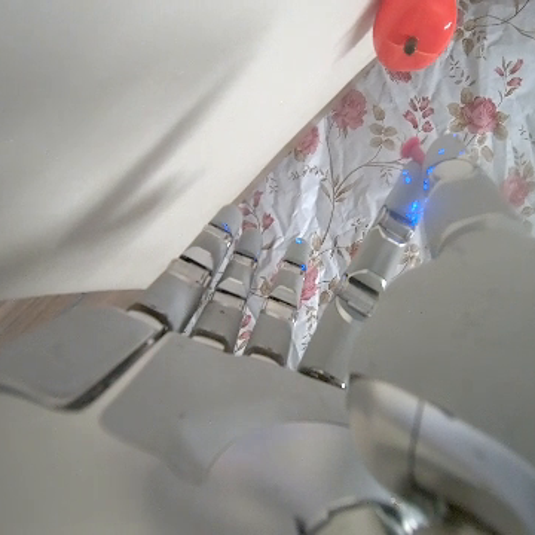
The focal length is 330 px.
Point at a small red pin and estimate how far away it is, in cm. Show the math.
Position in the image: (413, 27)
Edge pixels: (373, 35), (451, 35)
Apparent size = 451 − 373 = 78 px
Physical size ≈ 5.3 cm
Distance = focal length × physical size / apparent size = 330 × 5.3 / 78 = 22.4 cm
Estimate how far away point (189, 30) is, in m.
0.11
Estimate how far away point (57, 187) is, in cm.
11.4
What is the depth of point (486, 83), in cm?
52.8
